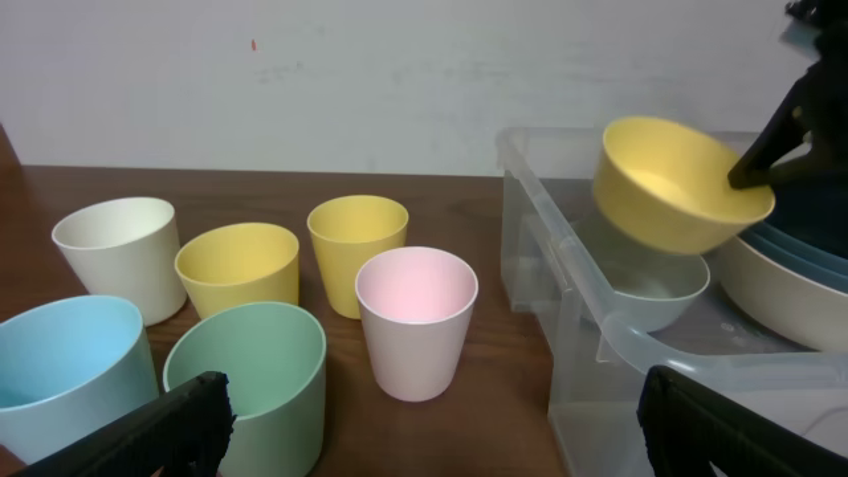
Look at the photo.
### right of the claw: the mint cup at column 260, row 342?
No.

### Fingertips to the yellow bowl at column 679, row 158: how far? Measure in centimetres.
About 32.1 centimetres.

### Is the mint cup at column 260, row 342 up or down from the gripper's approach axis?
Down.

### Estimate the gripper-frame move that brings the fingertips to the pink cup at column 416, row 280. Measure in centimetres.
Left 0.7 centimetres; down 8.7 centimetres; forward 18.9 centimetres.

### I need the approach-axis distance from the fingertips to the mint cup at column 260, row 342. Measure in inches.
About 5.1 inches.

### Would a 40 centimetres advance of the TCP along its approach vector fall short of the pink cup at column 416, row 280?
No.

